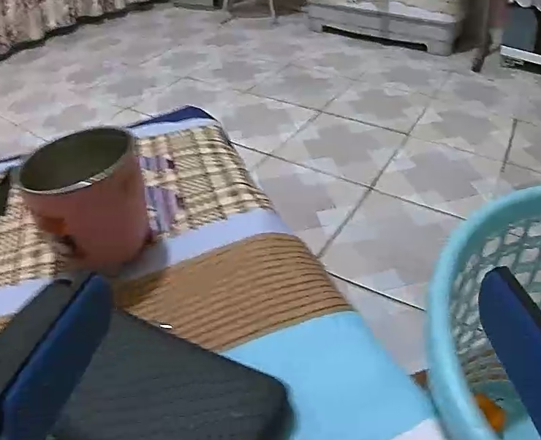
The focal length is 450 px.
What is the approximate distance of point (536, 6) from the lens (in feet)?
4.835

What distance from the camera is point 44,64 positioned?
6.488ft

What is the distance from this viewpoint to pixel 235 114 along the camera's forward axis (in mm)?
1449

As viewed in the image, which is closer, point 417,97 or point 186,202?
point 186,202

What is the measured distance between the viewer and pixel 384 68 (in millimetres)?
1713

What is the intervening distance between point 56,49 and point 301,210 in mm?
1860

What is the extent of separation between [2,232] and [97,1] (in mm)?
2608

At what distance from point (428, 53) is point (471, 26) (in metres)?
0.289

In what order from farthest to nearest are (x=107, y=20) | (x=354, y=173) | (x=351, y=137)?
1. (x=107, y=20)
2. (x=351, y=137)
3. (x=354, y=173)

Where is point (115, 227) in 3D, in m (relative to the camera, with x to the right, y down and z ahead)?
(-0.087, 0.006, 0.246)

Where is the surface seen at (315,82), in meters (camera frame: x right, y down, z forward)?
(0.167, -0.509, 1.624)

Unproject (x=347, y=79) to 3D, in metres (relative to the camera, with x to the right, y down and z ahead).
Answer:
(0.290, -0.524, 1.625)

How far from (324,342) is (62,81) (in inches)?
75.92

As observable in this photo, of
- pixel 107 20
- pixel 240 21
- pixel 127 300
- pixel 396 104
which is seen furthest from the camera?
pixel 107 20

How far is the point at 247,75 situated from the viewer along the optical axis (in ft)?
5.595

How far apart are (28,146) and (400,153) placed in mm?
1197

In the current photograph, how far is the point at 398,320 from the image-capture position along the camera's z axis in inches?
31.80

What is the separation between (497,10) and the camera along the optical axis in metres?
1.739

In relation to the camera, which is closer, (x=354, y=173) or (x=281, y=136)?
(x=354, y=173)

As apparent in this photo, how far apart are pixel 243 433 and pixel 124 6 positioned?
9.537 ft

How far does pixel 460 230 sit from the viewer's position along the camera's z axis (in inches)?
9.76

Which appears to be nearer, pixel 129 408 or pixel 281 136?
pixel 129 408

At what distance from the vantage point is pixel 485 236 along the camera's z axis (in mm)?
261
